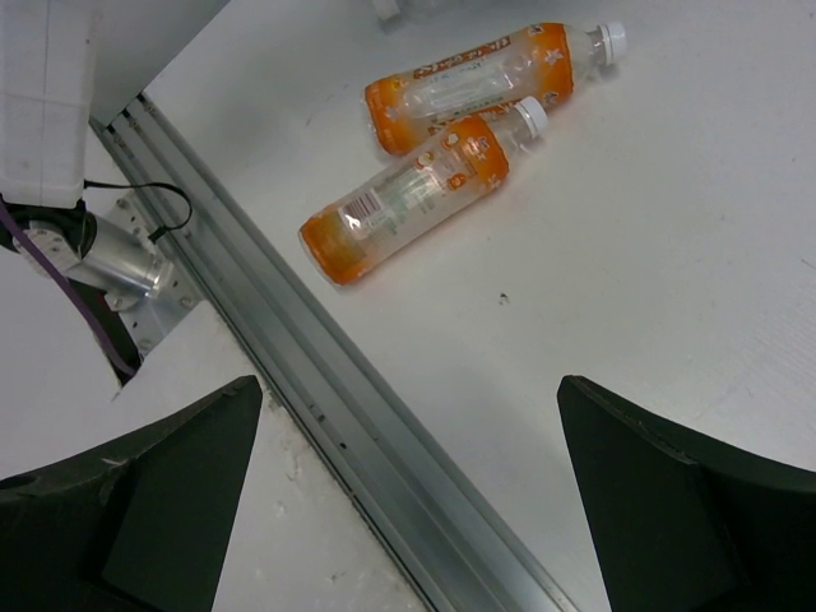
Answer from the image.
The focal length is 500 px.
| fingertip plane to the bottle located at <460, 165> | 26.2cm. |
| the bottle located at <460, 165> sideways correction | Right 4.1cm. |
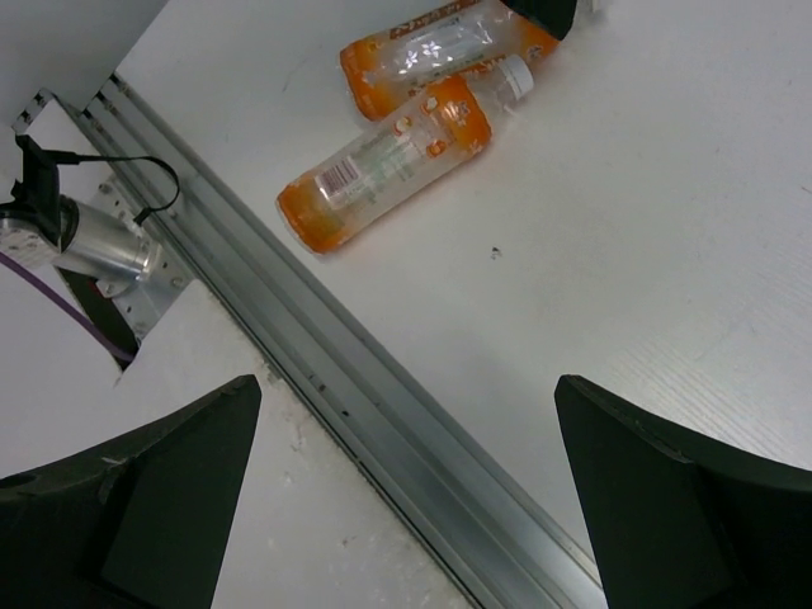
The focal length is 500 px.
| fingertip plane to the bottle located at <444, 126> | 26.9cm. |
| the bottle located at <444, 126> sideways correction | Right 2.9cm. |
